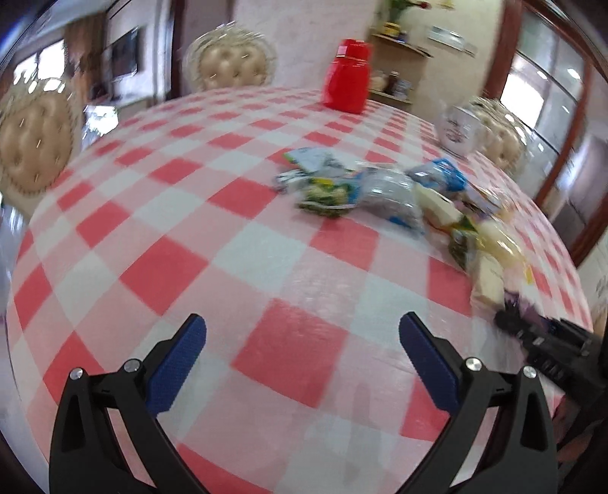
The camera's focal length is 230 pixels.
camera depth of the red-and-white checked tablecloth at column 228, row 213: 20.7 centimetres
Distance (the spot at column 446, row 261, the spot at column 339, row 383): 17.1 centimetres
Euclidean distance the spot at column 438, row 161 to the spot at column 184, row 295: 36.6 centimetres
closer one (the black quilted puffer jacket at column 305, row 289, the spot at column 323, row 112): not in view
